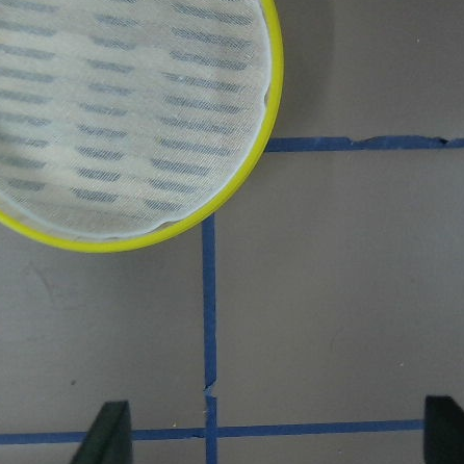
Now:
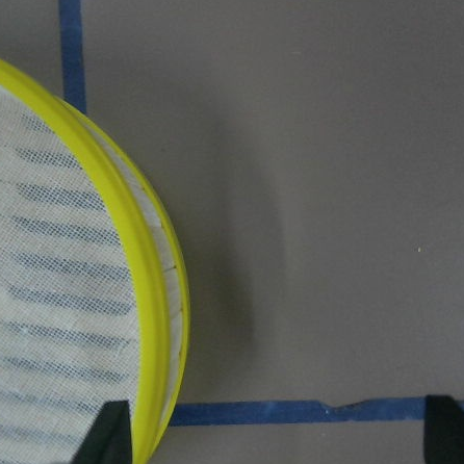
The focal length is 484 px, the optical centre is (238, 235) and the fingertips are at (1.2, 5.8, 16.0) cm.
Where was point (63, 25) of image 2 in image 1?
out of view
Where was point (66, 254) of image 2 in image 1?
[207, 29]
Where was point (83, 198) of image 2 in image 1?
out of view
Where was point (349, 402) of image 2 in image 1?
[365, 137]
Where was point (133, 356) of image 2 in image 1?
[247, 96]
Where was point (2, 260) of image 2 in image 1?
[166, 32]
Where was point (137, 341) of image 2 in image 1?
[250, 86]
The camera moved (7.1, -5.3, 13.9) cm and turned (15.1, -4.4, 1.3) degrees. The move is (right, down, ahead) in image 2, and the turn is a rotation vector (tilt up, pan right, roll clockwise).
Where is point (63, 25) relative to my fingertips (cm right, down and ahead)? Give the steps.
In image 1: out of view, so can't triangulate
Depth by eye ≈ 21.7 cm
Right of the camera = (x - centre x) * depth / focal length = (63 - 238) * 21.7 / 484 = -7.8 cm
Down from the camera = (y - centre y) * depth / focal length = (25 - 235) * 21.7 / 484 = -9.4 cm
Offset = (right, down, depth) - fingertips = (-7.8, -9.4, 21.7) - (1.2, 5.8, 16.0) = (-9.0, -15.2, 5.7) cm
Between the fingers? no
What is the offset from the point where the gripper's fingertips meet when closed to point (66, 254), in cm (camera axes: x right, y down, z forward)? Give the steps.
In image 1: (207, 29)
Lens distortion: small
Corrected for the turn = (207, 29) rotated by (-15.1, 4.4, -1.3) degrees = (242, 168)
Disparity in x = 242 - 66 = 176 px
Pixels from centre = 242 - 238 = 4 px
Depth = (focal length * move right - pixels from centre * move ahead) / disparity = (484 * 7.1 - 4 * 13.9) / 176 = (3436.4 - 55.6) / 176 = 3380.8 / 176 = 19.2 cm
Right of the camera = (x - centre x) * depth / focal length = (66 - 238) * 19.2 / 484 = -6.8 cm
Down from the camera = (y - centre y) * depth / focal length = (254 - 235) * 19.2 / 484 = 0.8 cm
Offset = (right, down, depth) - fingertips = (-6.8, 0.8, 19.2) - (1.2, 5.8, 16.0) = (-8.0, -5.0, 3.2) cm
Between the fingers? no
